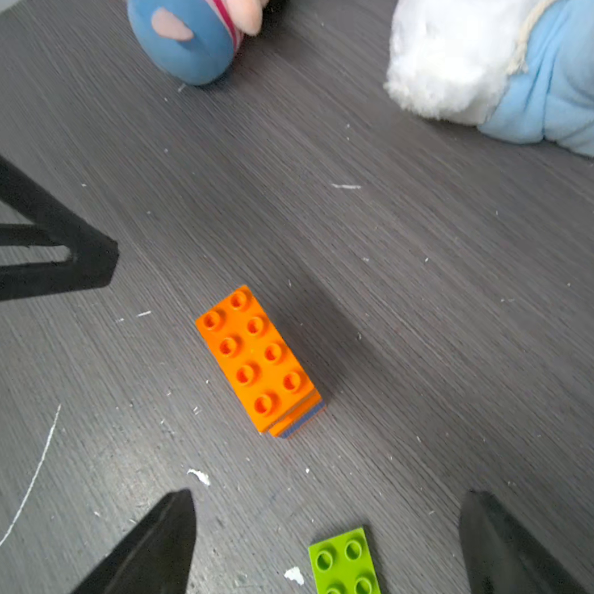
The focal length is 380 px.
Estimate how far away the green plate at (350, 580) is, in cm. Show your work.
Real span ≈ 3.1 cm
Edges: (317, 592), (377, 577)
Span in pixels = sqrt((377 - 317)^2 + (592 - 577)^2) = 62 px
Depth = focal length * real span / span in pixels = 380 * 3.1 / 62 = 19.0 cm
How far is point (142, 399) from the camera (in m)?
0.25
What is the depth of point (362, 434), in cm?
22.7
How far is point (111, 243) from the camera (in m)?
0.14
